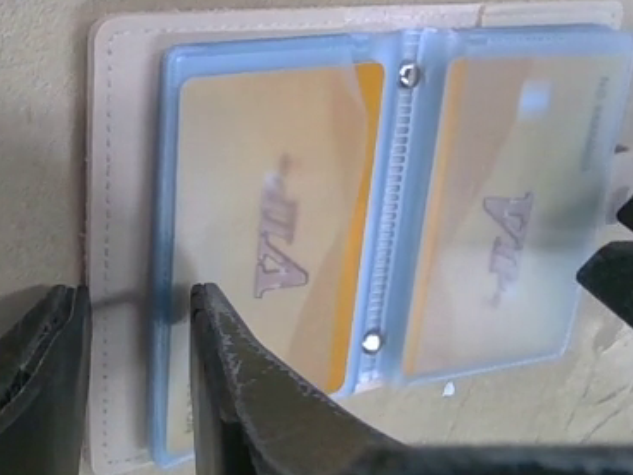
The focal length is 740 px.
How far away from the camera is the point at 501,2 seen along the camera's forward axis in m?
0.192

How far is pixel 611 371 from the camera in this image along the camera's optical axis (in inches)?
11.93

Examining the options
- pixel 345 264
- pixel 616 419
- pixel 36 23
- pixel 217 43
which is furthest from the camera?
pixel 616 419

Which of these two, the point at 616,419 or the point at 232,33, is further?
the point at 616,419

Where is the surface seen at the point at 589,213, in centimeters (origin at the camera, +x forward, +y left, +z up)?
(21.8, -7.3, 0.7)

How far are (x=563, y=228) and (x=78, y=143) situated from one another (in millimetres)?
138

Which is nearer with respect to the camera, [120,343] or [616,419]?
[120,343]

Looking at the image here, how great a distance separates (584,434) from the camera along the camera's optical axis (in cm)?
30.9

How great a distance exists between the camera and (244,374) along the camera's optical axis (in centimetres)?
9.6

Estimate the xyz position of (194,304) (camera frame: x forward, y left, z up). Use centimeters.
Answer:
(13.1, 2.2, -1.2)

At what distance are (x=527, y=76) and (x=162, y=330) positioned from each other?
109 millimetres

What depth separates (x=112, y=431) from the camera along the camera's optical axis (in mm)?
165

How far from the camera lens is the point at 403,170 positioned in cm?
18.3

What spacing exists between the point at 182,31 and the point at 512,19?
0.095m

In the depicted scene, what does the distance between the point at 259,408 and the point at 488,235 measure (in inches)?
5.14

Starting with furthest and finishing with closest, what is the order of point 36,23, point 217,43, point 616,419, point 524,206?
point 616,419 > point 524,206 > point 217,43 > point 36,23

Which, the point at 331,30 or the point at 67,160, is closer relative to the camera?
the point at 67,160

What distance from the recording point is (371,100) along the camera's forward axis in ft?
0.560

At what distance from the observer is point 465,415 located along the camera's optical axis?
250 millimetres

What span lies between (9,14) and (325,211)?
0.276 ft

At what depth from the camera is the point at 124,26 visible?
0.132m

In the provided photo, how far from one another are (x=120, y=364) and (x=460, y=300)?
0.094m

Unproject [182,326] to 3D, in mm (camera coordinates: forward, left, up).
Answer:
(163, 30, -20)
